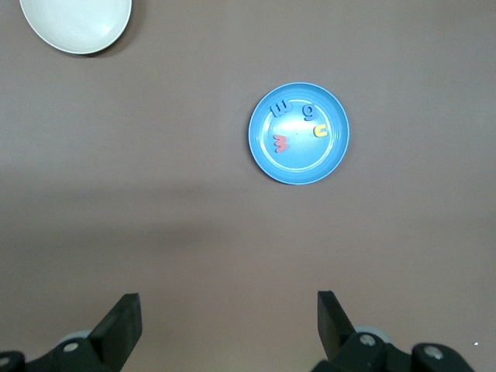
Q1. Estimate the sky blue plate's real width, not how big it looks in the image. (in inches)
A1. 7.7

